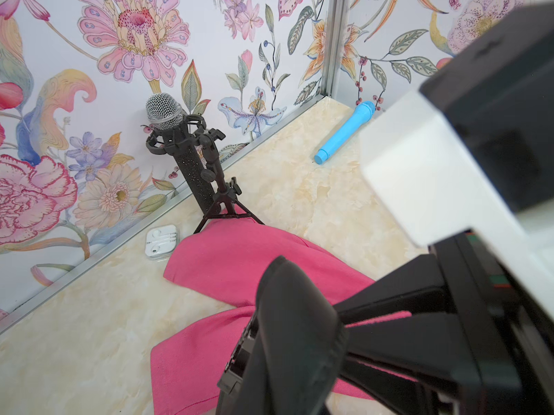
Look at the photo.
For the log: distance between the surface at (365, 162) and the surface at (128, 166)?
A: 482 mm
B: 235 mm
A
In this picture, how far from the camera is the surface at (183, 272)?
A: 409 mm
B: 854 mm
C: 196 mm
A
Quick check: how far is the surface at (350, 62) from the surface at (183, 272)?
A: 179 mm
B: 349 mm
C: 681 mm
C
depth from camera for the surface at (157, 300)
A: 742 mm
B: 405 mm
B
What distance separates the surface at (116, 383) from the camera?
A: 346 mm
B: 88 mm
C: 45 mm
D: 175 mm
A
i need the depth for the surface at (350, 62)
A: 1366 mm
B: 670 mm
B
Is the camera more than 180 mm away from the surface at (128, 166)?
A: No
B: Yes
B
